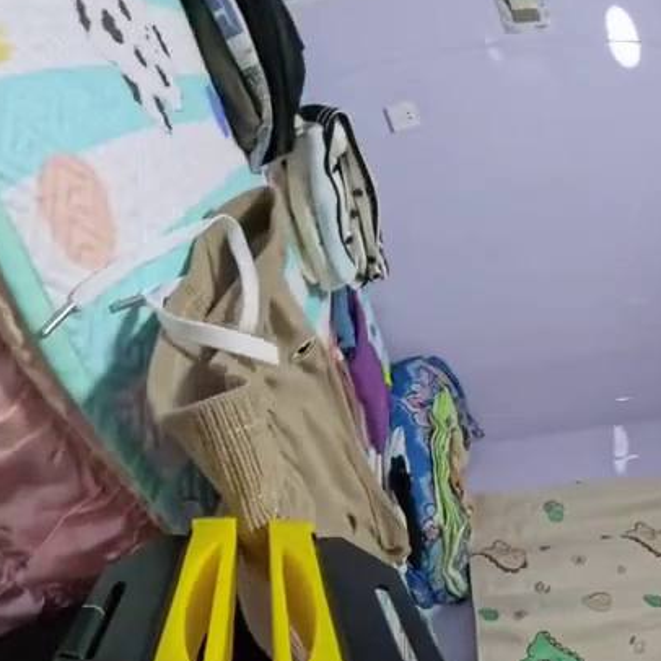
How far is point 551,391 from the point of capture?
2495 mm

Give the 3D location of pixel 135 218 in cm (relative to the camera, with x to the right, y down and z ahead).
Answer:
(-14.2, -9.4, 34.0)

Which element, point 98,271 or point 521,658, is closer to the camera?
point 98,271

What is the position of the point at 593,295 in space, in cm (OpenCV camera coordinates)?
(131.4, -26.9, 221.6)

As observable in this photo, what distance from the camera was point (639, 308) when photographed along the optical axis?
2.219 metres

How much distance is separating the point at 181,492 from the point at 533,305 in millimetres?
2250

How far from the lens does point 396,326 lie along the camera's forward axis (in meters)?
2.324

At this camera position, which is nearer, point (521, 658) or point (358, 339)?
point (358, 339)

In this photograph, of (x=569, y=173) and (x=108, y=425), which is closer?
(x=108, y=425)

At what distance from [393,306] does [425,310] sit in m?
0.160

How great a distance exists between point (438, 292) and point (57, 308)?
2.106m

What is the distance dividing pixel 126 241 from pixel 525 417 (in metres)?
2.658

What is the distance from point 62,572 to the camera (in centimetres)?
31.1

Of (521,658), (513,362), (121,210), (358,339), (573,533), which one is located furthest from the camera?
(513,362)

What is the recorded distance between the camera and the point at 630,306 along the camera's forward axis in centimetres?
222.3

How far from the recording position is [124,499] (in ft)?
1.029

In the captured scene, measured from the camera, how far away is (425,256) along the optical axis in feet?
7.091

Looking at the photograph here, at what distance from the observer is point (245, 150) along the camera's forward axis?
2.504ft

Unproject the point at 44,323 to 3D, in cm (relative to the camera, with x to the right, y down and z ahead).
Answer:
(-16.6, -1.6, 24.5)

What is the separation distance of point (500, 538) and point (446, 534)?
0.589 meters

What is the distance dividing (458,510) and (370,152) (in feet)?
4.986

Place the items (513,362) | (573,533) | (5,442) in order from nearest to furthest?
(5,442) → (573,533) → (513,362)

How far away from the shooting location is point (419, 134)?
1921 mm
